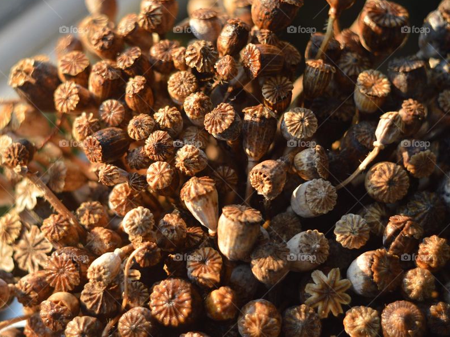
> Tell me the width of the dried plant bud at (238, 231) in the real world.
About 0.5 inches
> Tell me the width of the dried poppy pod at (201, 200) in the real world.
About 0.4 inches
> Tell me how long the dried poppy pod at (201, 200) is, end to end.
About 0.7 inches
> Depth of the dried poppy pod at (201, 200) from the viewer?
About 9.5 inches
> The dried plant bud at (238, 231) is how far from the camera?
About 9.3 inches
